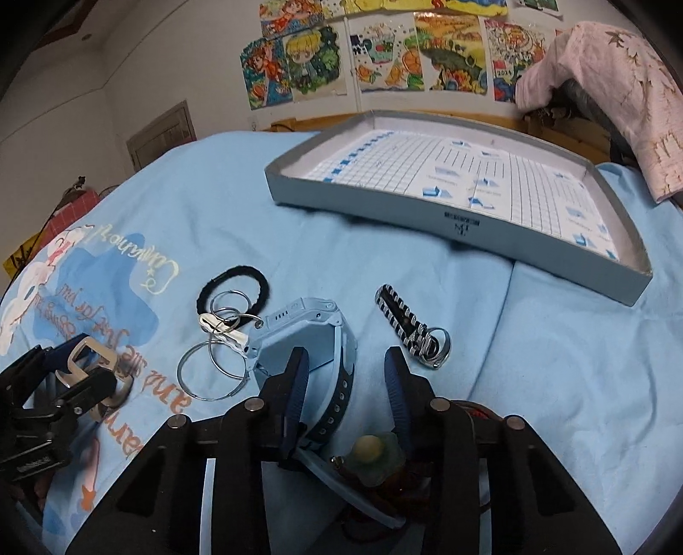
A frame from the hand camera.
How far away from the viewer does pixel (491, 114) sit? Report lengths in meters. 0.740
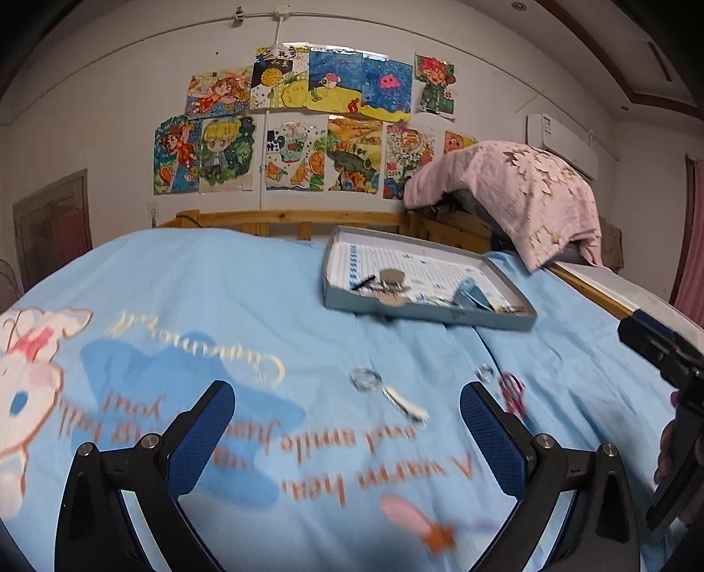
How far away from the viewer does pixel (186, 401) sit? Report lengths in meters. 0.178
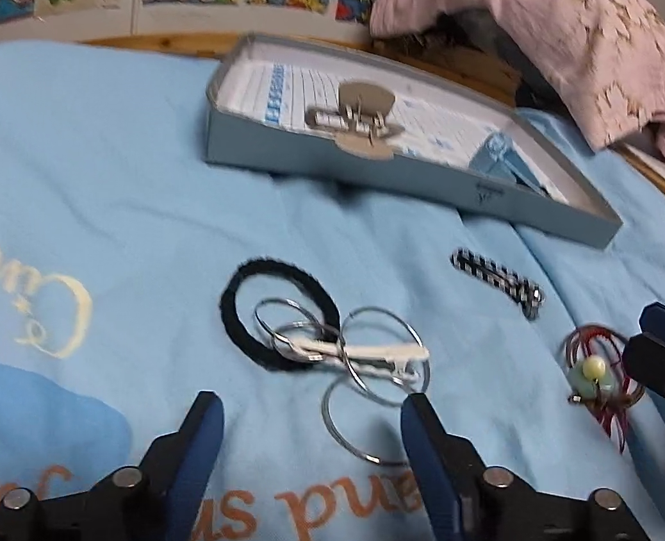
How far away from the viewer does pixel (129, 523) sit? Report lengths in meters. 0.056
